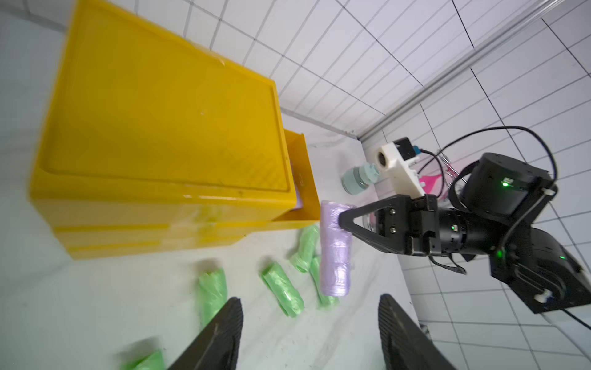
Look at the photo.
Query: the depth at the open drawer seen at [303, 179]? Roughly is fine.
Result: About 42 cm.
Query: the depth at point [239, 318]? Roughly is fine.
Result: About 9 cm.
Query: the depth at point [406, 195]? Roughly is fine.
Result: About 25 cm.
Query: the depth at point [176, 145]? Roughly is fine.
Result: About 19 cm.
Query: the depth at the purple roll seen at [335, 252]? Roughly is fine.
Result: About 26 cm.
